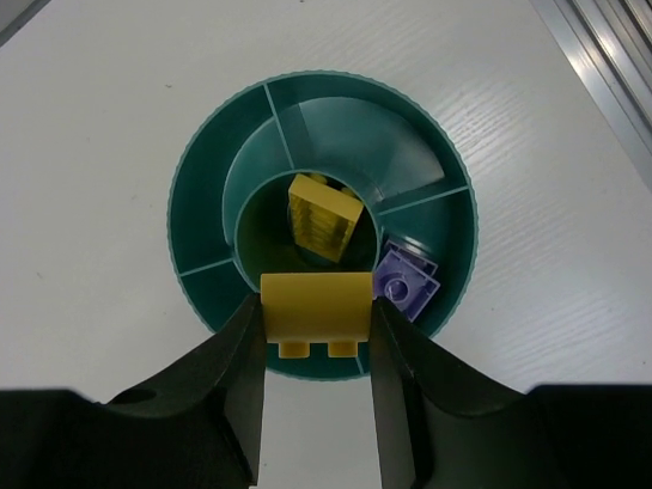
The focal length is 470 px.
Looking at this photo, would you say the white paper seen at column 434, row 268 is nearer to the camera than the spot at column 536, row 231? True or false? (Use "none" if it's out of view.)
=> none
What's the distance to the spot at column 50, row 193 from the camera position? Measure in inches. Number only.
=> 13.4
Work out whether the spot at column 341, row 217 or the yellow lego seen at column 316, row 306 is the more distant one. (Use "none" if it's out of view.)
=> spot at column 341, row 217
